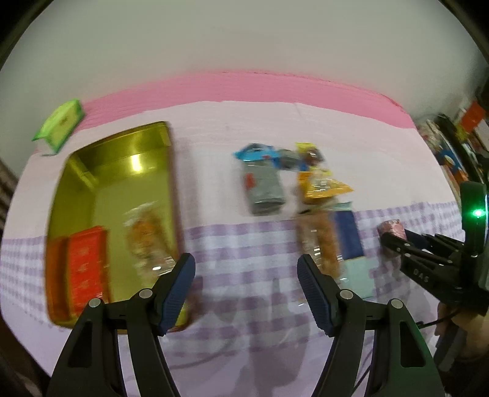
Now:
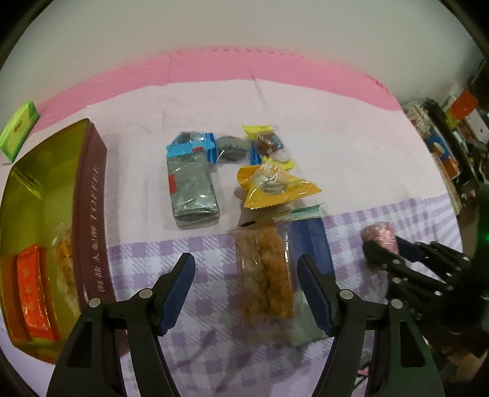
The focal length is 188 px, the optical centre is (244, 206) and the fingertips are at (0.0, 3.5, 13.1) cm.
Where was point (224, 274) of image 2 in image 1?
[287, 249]
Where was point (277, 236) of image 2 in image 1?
[328, 219]
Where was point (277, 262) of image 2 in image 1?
[328, 236]
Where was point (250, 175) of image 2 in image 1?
[305, 177]
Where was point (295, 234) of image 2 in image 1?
[337, 221]
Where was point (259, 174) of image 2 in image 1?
[312, 177]
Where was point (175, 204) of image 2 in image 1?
[255, 194]
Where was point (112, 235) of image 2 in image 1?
[190, 219]
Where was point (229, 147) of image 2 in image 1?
[287, 157]
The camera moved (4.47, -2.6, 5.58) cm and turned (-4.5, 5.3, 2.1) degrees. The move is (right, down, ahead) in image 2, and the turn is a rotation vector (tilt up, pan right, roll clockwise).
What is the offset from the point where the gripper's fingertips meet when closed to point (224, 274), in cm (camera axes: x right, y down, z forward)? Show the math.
Same point in image 1: (287, 249)
Lens distortion: small
Without the rotation = (287, 249) rotated by (4.5, -5.3, -2.1) degrees = (270, 232)
Disparity in x = 270 - 224 = 46 px
Pixels from centre = 270 - 244 = 26 px
Depth = (focal length × move right - pixels from centre × move ahead) / disparity = (188 × 4.47 - 26 × 5.58) / 46 = (840.36 - 145.08) / 46 = 695.28 / 46 = 15.1 cm
Right of the camera ≈ -1.7 cm
Down from the camera ≈ 5.7 cm
From the fingertips = (right, down, depth) - fingertips = (-1.7, 5.7, 15.1) - (0.0, 3.5, 13.1) = (-1.7, 2.2, 2.0) cm
Is that point where the fingertips would close? no
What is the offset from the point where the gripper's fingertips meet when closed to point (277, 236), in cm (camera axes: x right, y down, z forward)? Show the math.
Same point in image 1: (328, 219)
Lens distortion: small
Without the rotation = (328, 219) rotated by (4.5, -5.3, -2.1) degrees = (308, 201)
Disparity in y = 201 - 236 = -35 px
Pixels from centre = 201 - 206 = -5 px
Depth = (focal length × move down - pixels from centre × move ahead) / disparity = (188 × (-2.6) - (-5) × 5.58) / (-35) = (-488.8 - (-27.9)) / (-35) = -460.9 / (-35) = 13.2 cm
Right of the camera = (x - centre x) × depth / focal length = (277 - 244) × 13.2 / 188 = 2.3 cm
Down from the camera = (y - centre y) × depth / focal length = (236 - 206) × 13.2 / 188 = 2.1 cm
From the fingertips = (right, down, depth) - fingertips = (2.3, 2.1, 13.2) - (0.0, 3.5, 13.1) = (2.3, -1.4, 0.1) cm
Is that point where the fingertips would close? maybe
